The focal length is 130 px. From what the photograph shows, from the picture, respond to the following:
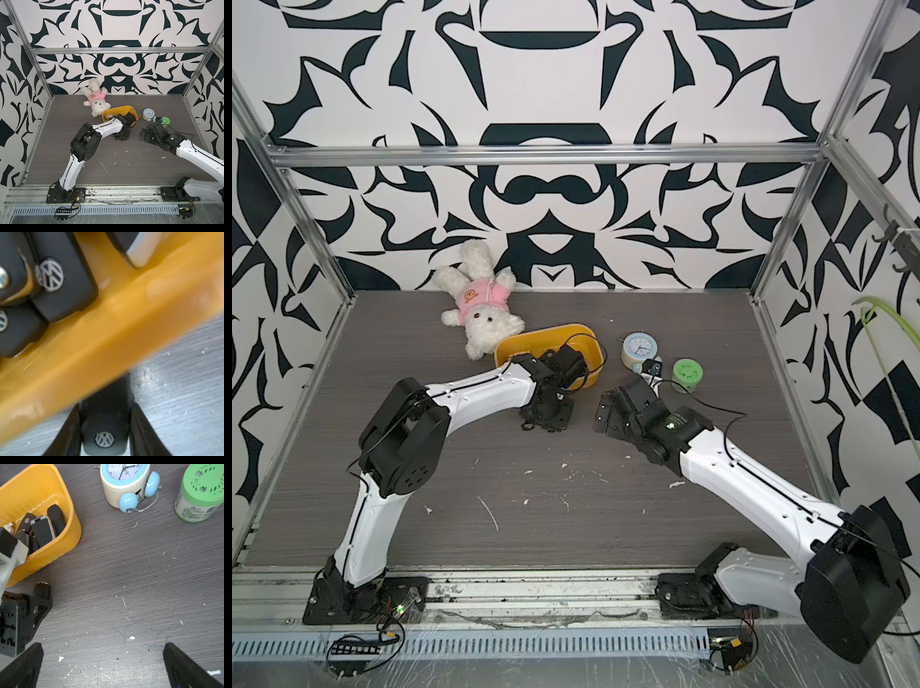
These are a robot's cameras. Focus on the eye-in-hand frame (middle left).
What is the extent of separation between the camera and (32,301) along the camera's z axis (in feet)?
0.188

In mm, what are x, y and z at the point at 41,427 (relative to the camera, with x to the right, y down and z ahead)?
(-56, 61, 97)

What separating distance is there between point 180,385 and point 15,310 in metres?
0.112

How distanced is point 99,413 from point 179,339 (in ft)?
0.221

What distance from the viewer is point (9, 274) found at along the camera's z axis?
0.044 m

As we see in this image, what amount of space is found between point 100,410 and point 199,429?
3.44 inches

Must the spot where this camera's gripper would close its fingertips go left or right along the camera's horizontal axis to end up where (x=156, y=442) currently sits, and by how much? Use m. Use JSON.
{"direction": "right", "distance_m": 0.025}

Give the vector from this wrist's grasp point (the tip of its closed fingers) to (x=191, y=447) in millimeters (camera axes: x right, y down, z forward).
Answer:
(72, 33, 14)

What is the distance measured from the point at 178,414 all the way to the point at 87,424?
0.235ft

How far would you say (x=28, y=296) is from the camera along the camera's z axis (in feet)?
0.174

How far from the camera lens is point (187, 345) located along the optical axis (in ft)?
0.288

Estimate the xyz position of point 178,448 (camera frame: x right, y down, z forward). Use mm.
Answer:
(55, 81, 110)

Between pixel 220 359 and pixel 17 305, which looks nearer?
pixel 17 305

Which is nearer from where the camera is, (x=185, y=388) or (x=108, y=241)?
(x=108, y=241)

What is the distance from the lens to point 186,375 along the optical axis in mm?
93

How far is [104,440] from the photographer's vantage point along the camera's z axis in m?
0.074

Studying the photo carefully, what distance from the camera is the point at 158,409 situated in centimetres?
9.9

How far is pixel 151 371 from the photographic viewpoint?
0.297ft

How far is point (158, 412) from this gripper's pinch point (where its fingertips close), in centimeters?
4.1

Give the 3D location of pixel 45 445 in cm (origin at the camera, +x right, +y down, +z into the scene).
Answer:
(-5.5, 7.7, 10.1)

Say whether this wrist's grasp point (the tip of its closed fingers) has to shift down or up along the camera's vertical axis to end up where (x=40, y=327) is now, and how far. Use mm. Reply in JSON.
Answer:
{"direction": "up", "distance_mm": 56}

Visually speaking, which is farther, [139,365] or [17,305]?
[139,365]

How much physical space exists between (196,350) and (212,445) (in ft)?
0.269

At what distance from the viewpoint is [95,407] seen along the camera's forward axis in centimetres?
7.5

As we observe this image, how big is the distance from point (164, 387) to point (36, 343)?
0.092 meters
